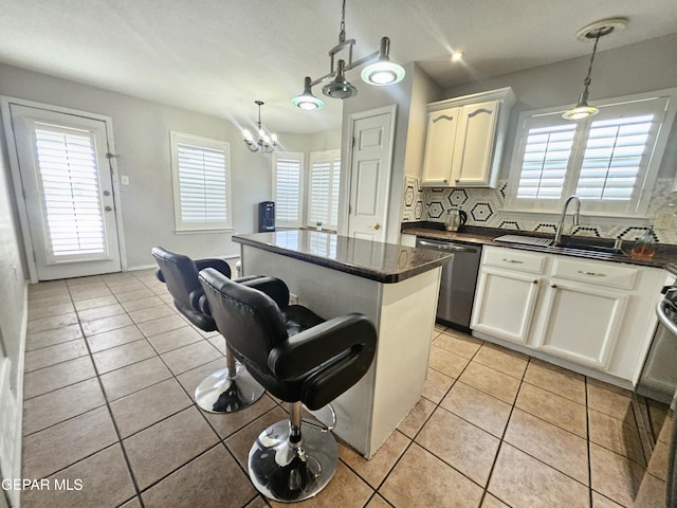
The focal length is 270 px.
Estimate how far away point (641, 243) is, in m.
1.874
